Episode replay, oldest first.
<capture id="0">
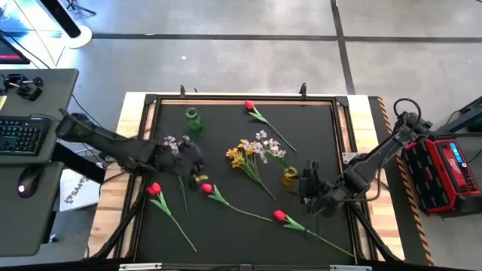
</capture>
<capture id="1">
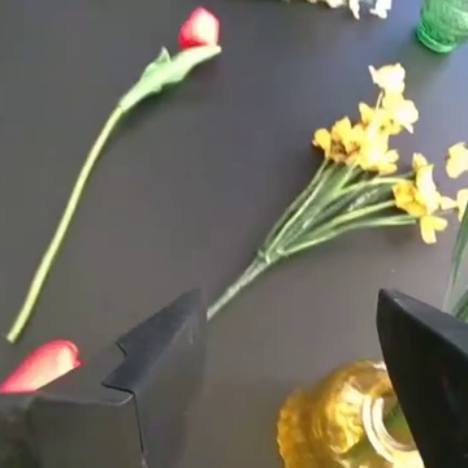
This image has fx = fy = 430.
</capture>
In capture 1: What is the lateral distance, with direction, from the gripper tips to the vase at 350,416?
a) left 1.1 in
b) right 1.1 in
b
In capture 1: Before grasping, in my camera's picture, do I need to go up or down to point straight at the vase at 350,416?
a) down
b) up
a
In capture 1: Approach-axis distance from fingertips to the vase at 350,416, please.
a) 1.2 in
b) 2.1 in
b
